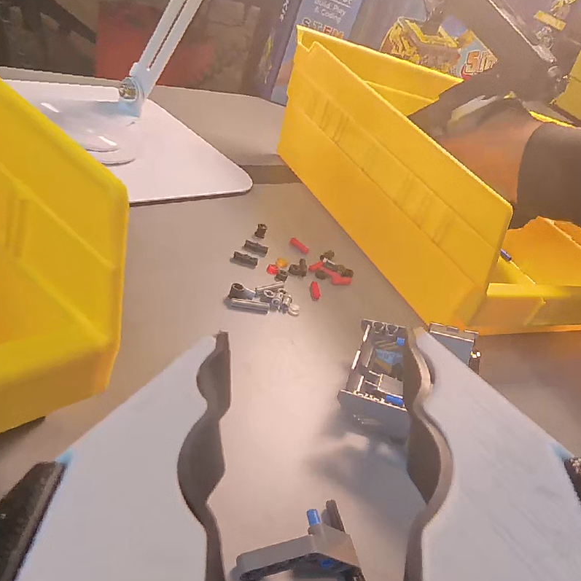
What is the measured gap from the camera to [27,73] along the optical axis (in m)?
0.52

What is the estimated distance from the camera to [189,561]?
72mm

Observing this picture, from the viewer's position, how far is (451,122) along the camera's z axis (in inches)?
19.88

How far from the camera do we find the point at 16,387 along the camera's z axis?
0.19 meters

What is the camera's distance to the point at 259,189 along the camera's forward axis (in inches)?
19.72

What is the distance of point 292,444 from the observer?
27.1 cm

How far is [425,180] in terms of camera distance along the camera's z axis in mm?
402

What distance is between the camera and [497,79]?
0.49m
